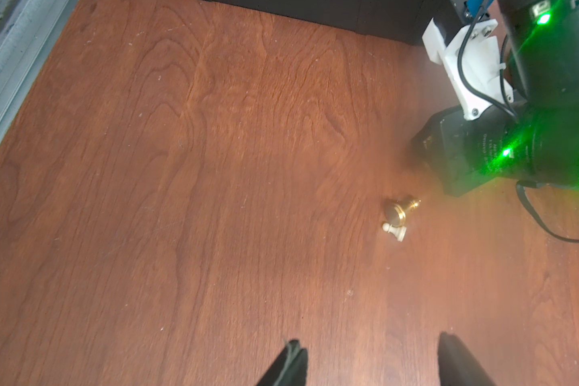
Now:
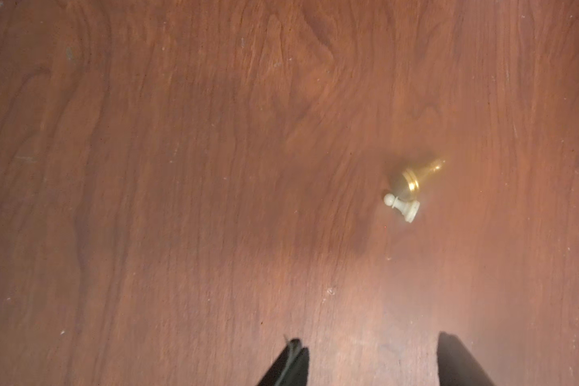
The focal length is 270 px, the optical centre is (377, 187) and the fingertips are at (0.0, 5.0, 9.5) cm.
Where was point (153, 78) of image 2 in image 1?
[232, 155]
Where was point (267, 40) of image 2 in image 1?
[303, 130]
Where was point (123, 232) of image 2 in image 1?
[208, 255]
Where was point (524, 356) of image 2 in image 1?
[490, 338]
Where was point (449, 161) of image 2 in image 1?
[423, 201]
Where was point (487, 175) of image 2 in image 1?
[449, 209]
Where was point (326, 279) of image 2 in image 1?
[346, 284]
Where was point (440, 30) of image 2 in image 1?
[410, 122]
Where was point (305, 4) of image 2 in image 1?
[326, 109]
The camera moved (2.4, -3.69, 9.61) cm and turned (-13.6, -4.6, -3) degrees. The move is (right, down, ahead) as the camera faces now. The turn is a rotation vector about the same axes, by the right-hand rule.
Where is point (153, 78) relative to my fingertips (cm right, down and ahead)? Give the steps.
Match in image 1: (232, 155)
Lens distortion: small
With the camera's turn undone = (232, 155) rotated by (13.6, 4.6, 3) degrees = (255, 82)
Shift in x = 255 − 153 = 102 px
Pixels from centre = 255 − 377 = -122 px
Depth = (focal length × move right − pixels from centre × move ahead) / shift = (270 × 2.4 − (-122) × 9.61) / 102 = (648 − (-1172.42)) / 102 = 1820.42 / 102 = 17.8 cm
Right of the camera ≈ -14.8 cm
Down from the camera ≈ -6.8 cm
From the fingertips = (right, down, depth) − fingertips = (-14.8, -6.8, 17.8) − (0.0, 5.0, 9.5) = (-14.8, -11.8, 8.3) cm
Is that point where the fingertips would close? no
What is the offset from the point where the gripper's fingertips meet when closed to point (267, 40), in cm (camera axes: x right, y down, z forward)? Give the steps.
Match in image 1: (303, 130)
Lens distortion: small
With the camera's turn undone = (303, 130) rotated by (13.6, 4.6, 3) degrees = (326, 56)
Shift in x = 326 − 267 = 59 px
Pixels from centre = 326 − 377 = -51 px
Depth = (focal length × move right − pixels from centre × move ahead) / shift = (270 × 2.4 − (-51) × 9.61) / 59 = (648 − (-490.11)) / 59 = 1138.11 / 59 = 19.3 cm
Right of the camera ≈ -7.8 cm
Down from the camera ≈ -9.9 cm
From the fingertips = (right, down, depth) − fingertips = (-7.8, -9.9, 19.3) − (0.0, 5.0, 9.5) = (-7.8, -14.9, 9.8) cm
Is that point where the fingertips would close? no
